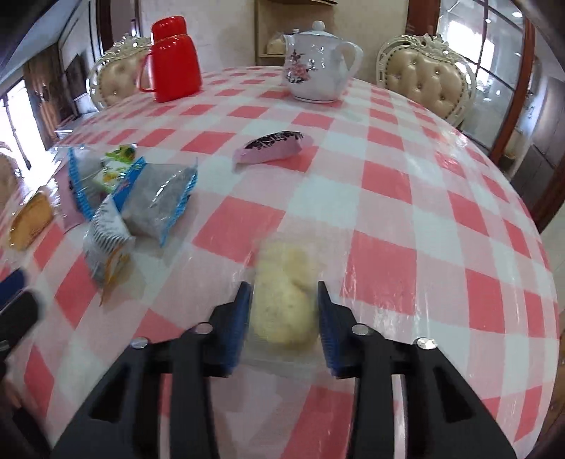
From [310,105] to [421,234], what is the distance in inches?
11.89

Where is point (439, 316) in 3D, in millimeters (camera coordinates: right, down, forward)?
(109, 58, 116)

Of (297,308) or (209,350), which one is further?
(297,308)

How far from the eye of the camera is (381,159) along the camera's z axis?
0.23 m

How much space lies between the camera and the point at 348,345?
0.236 feet

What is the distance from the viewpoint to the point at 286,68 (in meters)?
0.32

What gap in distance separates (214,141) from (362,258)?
22.4cm

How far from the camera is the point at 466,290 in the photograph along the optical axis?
0.13 m

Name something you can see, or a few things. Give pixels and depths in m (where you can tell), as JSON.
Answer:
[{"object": "clear-wrapped pale pastry", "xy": [283, 311]}, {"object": "checked tablecloth", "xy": [417, 198], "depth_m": 0.191}]

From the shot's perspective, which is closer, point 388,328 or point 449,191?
point 388,328

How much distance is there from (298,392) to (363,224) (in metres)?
0.13

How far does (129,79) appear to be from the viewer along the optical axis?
0.71 m

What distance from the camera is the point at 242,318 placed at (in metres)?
0.09

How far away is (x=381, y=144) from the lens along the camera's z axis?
0.847ft

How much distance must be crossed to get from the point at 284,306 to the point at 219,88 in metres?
0.55

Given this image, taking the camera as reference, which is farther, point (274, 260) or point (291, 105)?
point (291, 105)

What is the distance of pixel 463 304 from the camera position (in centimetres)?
11.9

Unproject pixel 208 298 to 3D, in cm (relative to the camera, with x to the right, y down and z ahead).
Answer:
(-4.7, 4.0, 12.6)
